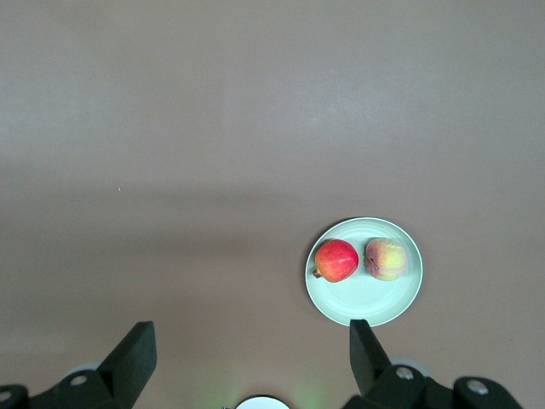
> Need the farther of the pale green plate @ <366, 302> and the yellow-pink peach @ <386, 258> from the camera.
the pale green plate
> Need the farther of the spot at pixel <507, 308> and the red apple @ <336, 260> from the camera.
the spot at pixel <507, 308>
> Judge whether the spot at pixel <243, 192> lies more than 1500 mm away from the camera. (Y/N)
N
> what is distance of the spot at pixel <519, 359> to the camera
~66.9 cm
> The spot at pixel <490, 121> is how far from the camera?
~58.4 cm
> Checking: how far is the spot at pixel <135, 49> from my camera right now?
~58.7 cm
